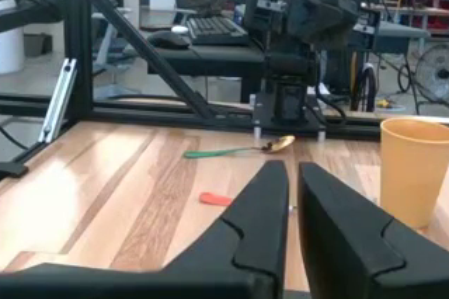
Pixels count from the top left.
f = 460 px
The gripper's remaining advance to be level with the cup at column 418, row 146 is 323 millimeters.
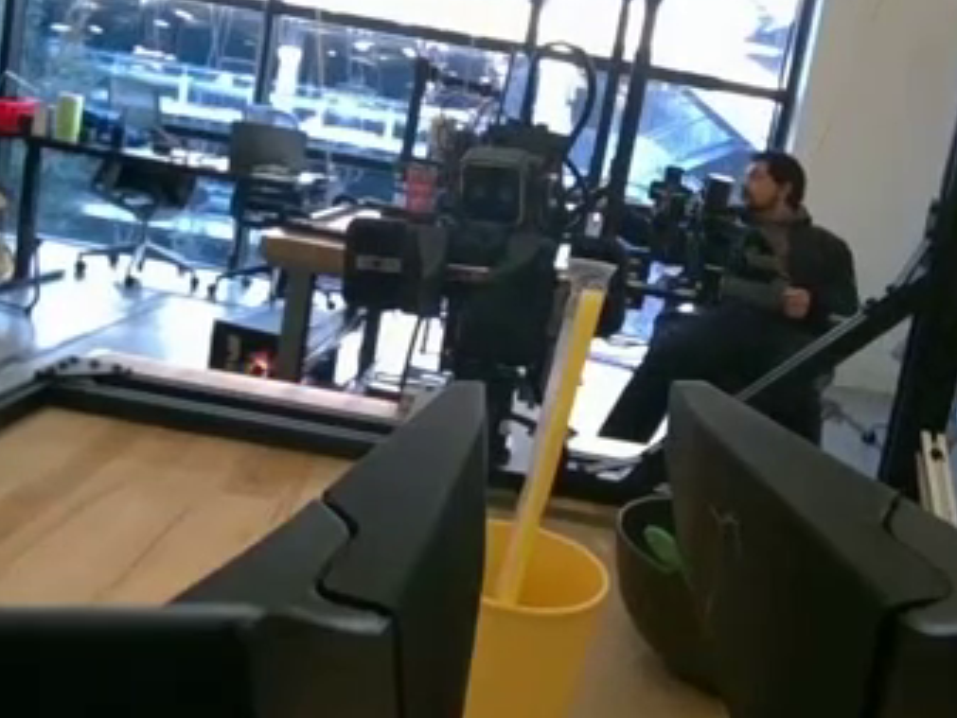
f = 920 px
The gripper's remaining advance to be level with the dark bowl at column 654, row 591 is 310 millimeters.
